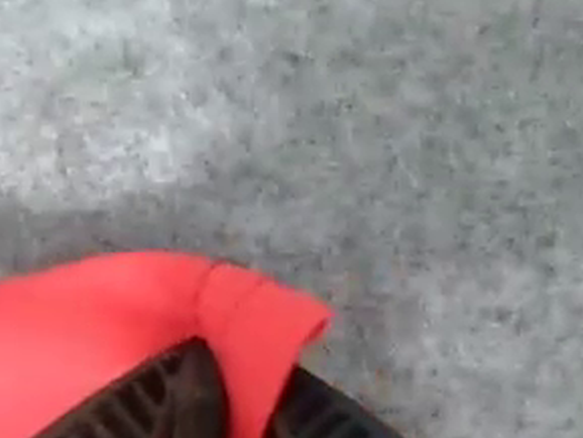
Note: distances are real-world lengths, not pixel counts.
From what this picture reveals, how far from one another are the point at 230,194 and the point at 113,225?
0.02 metres

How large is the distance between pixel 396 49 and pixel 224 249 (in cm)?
3.9

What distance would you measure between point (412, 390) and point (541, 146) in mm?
43

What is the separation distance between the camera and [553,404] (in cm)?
14.3

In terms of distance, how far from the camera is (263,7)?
0.13 meters

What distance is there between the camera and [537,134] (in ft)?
0.44

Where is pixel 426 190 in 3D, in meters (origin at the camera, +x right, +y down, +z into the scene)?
(0.020, -0.004, 0.136)

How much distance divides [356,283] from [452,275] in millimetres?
15

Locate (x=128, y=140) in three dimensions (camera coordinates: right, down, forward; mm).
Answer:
(-24, -12, 134)

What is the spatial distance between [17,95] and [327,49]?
0.05m

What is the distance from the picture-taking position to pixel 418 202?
13.7 centimetres

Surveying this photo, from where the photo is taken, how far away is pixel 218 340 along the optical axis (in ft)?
0.41

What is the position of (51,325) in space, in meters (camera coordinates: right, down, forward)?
(-0.034, 0.015, 0.129)

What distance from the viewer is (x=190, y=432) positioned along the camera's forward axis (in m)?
0.12

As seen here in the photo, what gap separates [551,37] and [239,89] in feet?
0.15

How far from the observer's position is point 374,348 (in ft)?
0.46

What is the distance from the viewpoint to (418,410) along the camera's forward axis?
0.14m

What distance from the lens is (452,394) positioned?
0.14 metres
